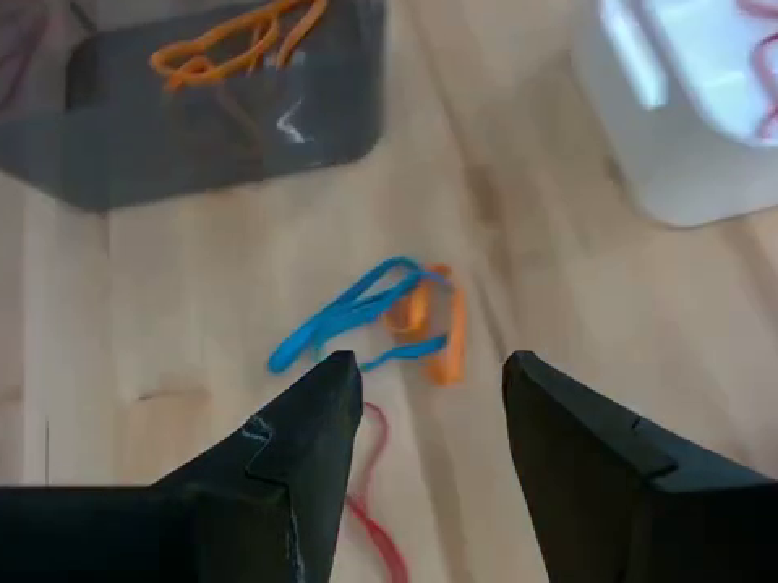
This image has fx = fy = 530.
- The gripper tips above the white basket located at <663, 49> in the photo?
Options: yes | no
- no
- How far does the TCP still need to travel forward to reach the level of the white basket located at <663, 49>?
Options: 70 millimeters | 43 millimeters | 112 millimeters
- 112 millimeters
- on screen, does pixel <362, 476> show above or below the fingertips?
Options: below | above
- below
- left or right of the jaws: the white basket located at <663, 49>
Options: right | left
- right
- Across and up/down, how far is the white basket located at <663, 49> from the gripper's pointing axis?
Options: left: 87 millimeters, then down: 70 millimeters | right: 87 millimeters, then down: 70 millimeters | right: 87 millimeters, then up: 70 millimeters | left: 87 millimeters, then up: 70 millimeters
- right: 87 millimeters, then up: 70 millimeters
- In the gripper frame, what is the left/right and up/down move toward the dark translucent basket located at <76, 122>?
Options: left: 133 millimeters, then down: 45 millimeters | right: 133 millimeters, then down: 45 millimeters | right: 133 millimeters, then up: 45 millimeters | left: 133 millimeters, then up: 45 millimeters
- left: 133 millimeters, then up: 45 millimeters
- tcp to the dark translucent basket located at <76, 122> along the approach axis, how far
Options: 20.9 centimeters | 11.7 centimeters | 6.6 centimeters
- 11.7 centimeters
